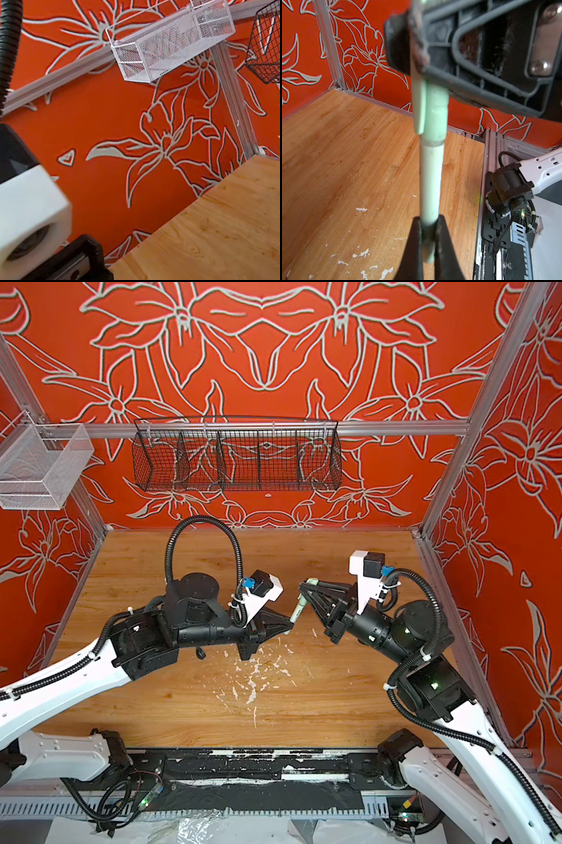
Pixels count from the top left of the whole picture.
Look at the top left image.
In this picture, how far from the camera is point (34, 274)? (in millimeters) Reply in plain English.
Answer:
Relative to the camera, point (34, 274) sits at a depth of 183 mm.
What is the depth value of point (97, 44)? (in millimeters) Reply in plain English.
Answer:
Point (97, 44) lies at roughly 806 mm from the camera.
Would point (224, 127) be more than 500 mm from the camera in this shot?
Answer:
yes
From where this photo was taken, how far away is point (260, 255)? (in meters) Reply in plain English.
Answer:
The depth of point (260, 255) is 0.666 m.
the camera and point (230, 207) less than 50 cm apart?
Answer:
no
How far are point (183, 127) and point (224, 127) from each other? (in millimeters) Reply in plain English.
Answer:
Measured point to point, point (183, 127) and point (224, 127) are 143 mm apart.
